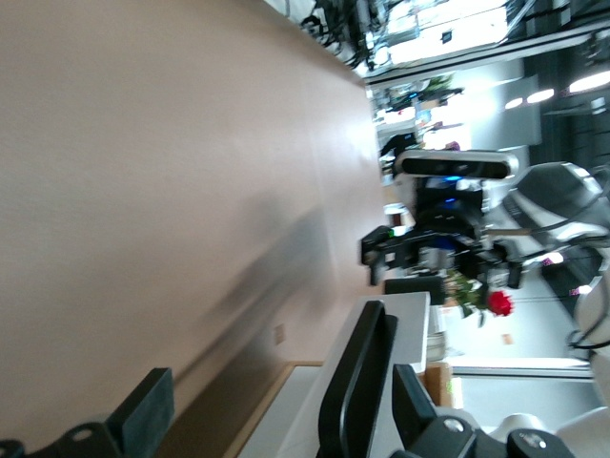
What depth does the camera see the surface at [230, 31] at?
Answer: 44.9 centimetres
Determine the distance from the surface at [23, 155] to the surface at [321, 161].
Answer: 58.8 centimetres
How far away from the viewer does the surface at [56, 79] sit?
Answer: 23.1 centimetres
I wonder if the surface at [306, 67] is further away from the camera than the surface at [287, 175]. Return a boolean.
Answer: true
